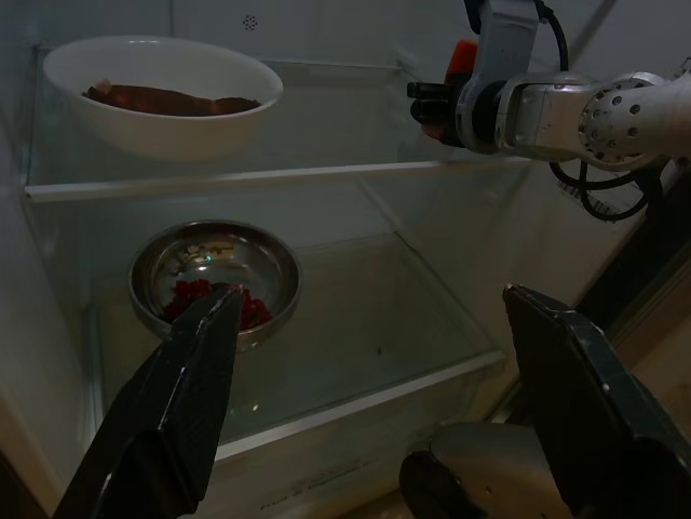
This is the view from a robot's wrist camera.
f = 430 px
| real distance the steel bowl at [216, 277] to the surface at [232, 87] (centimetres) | 21.0 |
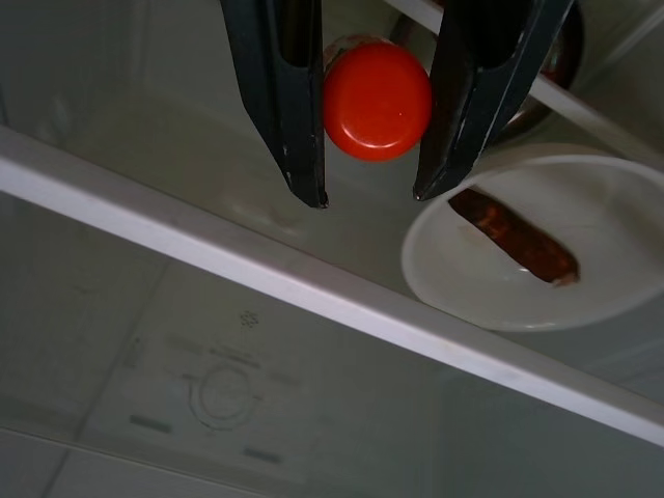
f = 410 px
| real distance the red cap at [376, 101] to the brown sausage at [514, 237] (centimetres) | 21.0 |
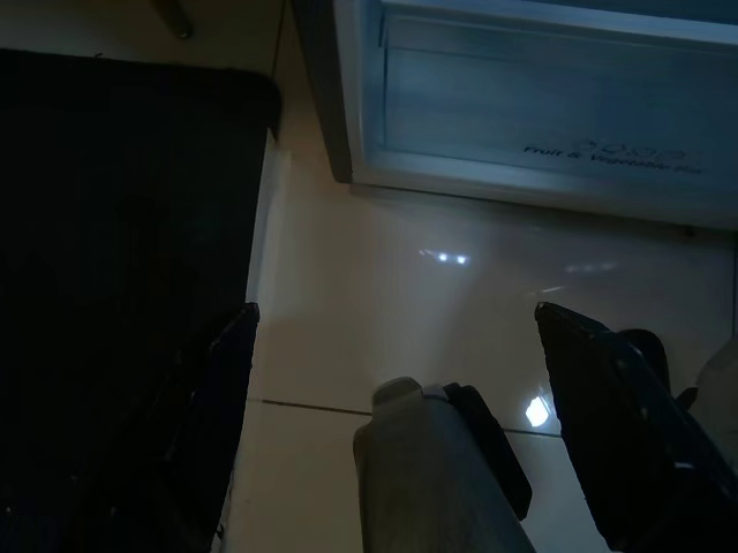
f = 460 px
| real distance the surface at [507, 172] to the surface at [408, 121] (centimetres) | 12.5 |
